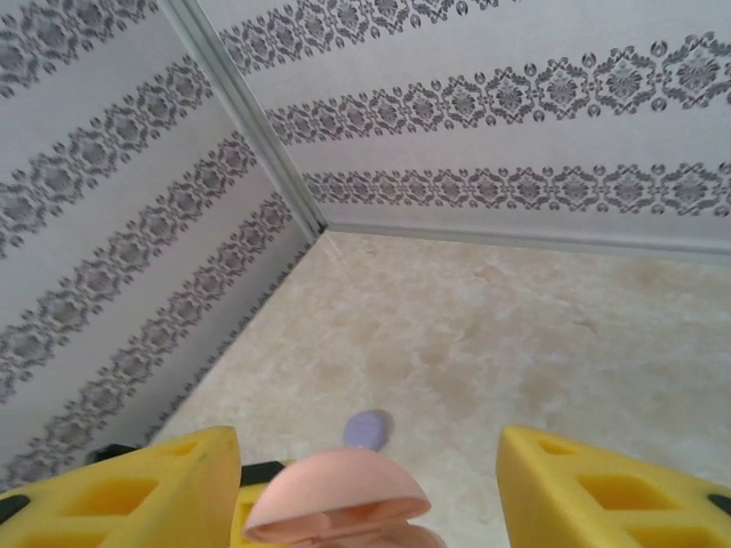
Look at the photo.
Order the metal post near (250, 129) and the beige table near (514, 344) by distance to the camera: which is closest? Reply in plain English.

The beige table, I think.

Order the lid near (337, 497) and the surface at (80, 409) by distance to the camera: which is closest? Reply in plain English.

The lid near (337, 497), I think.

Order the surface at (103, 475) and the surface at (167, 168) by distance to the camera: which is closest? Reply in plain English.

The surface at (103, 475), I think.

